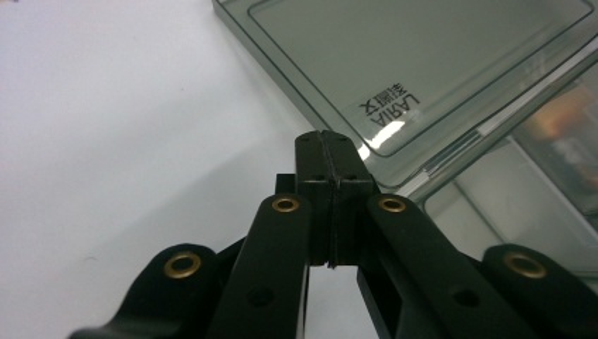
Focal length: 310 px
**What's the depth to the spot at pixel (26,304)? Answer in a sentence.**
The z-distance from the camera to the spot at pixel (26,304) is 11.3 centimetres.

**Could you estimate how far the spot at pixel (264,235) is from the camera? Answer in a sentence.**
The distance from the camera to the spot at pixel (264,235) is 6.7 centimetres.

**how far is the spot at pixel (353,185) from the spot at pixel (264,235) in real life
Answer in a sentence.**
Taking depth into account, the spot at pixel (264,235) and the spot at pixel (353,185) are 3.0 centimetres apart.

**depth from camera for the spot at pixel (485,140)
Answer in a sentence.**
The distance between the lens and the spot at pixel (485,140) is 11.5 centimetres.

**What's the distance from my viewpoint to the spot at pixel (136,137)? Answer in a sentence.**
Relative to the camera, the spot at pixel (136,137) sits at a depth of 13.7 centimetres.

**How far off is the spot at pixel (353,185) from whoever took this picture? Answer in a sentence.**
The camera is separated from the spot at pixel (353,185) by 8.4 centimetres.

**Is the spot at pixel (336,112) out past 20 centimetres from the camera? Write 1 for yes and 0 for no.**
0

